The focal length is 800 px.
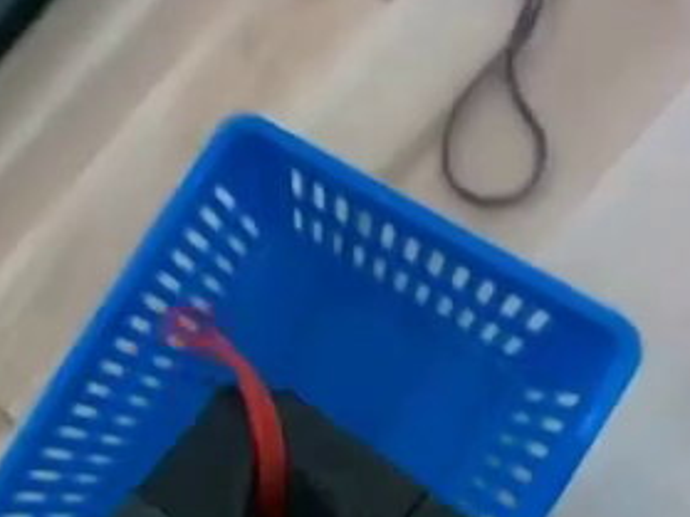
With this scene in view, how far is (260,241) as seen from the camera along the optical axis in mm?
247

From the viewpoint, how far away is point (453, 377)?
246 mm

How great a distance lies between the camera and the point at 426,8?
0.892ft

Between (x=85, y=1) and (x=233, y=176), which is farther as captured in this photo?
(x=85, y=1)

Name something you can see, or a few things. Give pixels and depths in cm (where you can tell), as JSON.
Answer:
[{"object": "blue basket", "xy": [377, 367], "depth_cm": 24.8}, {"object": "red rubber band", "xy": [270, 456]}]

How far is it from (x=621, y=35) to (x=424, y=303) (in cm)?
10.4

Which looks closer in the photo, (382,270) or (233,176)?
(233,176)

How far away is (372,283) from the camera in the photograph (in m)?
0.250

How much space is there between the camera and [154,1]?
277 millimetres

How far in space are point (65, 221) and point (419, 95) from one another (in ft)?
0.405

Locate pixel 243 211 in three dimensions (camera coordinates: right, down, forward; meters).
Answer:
(-0.029, -0.013, 0.229)

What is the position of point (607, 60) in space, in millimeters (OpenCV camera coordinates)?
(77, -60, 266)

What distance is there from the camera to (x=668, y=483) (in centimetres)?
24.0

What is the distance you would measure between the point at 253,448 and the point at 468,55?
20.6 cm

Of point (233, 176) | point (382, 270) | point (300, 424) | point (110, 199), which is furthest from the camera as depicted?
point (110, 199)

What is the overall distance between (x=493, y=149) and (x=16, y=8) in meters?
0.167

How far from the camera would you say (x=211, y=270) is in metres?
0.232

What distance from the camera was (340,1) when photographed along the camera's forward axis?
27.4cm
